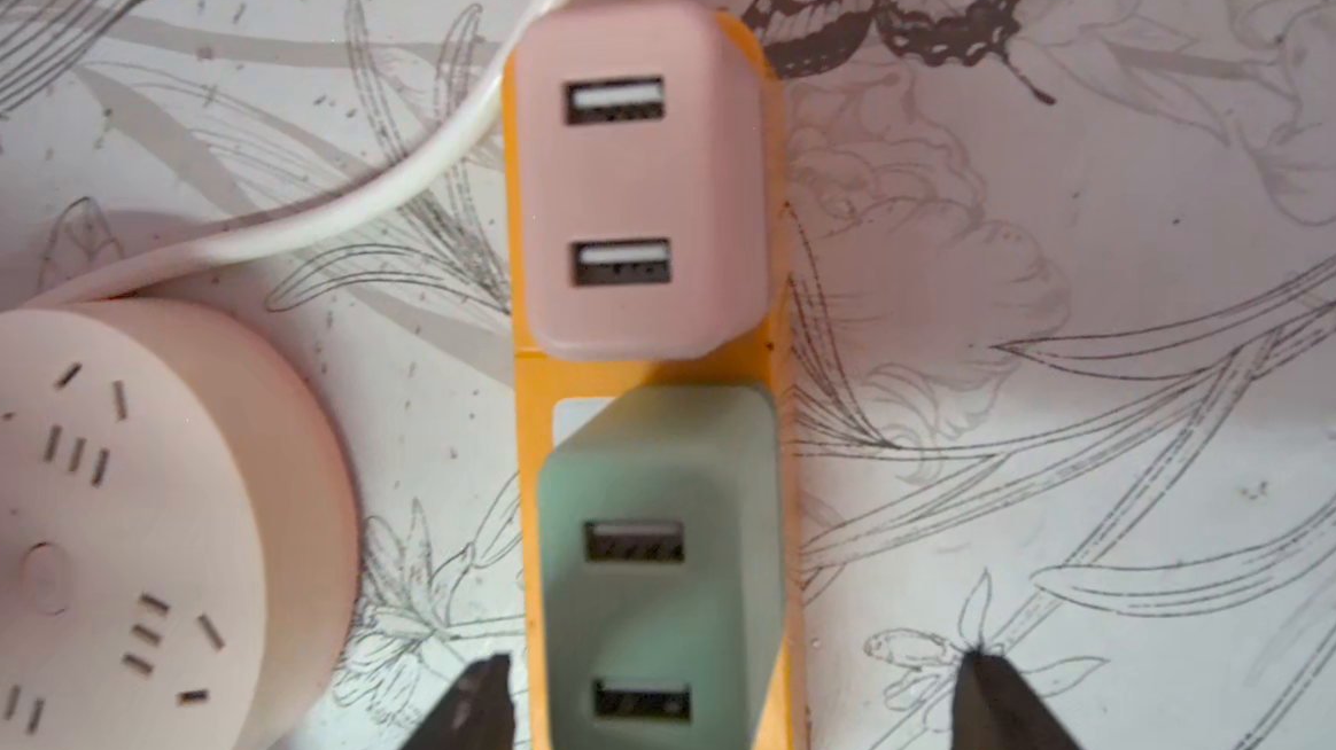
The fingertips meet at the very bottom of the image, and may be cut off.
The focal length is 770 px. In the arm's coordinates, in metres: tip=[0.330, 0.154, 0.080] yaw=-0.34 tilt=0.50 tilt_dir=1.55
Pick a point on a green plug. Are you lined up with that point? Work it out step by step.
Green plug: at (657, 591)
Going straight down, the gripper lands at: (738, 707)
Offset right in the image ≈ -0.009 m
Offset up in the image ≈ 0.015 m
Image right, in the arm's axes = (cos(yaw), sin(yaw)) = (cos(-0.34), sin(-0.34)) = (0.943, -0.333)
Image up, in the arm's axes = (-sin(yaw), cos(yaw)) = (0.333, 0.943)
Move = offset right × image right + offset up × image up = -0.009 × (0.943, -0.333) + 0.015 × (0.333, 0.943) = (-0.003, 0.017) m
Target = tip + move = (0.330, 0.154) + (-0.003, 0.017) = (0.327, 0.171) m
Length of the move = √((-0.003)² + 0.017²) = 0.017 m
Lined up (within 0.02 m)? 0.017 < 0.02, so yes
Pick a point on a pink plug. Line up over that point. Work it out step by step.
Pink plug: at (645, 182)
Going straight down, the gripper lands at: (738, 707)
Offset right in the image ≈ -0.011 m
Offset up in the image ≈ 0.060 m
Image right, in the arm's axes = (cos(yaw), sin(yaw)) = (cos(-0.34), sin(-0.34)) = (0.943, -0.333)
Image up, in the arm's axes = (-sin(yaw), cos(yaw)) = (0.333, 0.943)
Move = offset right × image right + offset up × image up = -0.011 × (0.943, -0.333) + 0.060 × (0.333, 0.943) = (0.010, 0.060) m
Target = tip + move = (0.330, 0.154) + (0.010, 0.060) = (0.340, 0.214) m
Length of the move = √(0.010² + 0.060²) = 0.061 m
Lined up before the move (within 0.02 m)? 0.061 ≥ 0.02, so no
